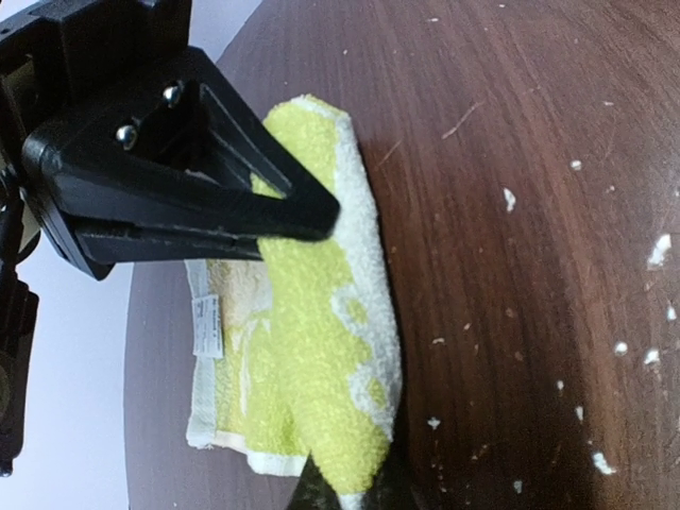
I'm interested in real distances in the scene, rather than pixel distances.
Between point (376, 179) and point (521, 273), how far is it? Between point (521, 273) and point (376, 179), the distance is 2.6 inches.
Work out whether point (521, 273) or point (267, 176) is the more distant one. Between point (267, 176) and point (521, 273), the one that lies farther from the camera is point (267, 176).
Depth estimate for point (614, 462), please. The distance from the camera to point (614, 462) comes out to 2.1 inches.
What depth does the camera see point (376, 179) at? From the lens, point (376, 179) is about 5.0 inches away.
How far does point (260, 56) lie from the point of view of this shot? The depth of point (260, 56) is 10.6 inches.
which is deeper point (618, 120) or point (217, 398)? Between point (618, 120) and point (217, 398), the more distant from the lens is point (217, 398).
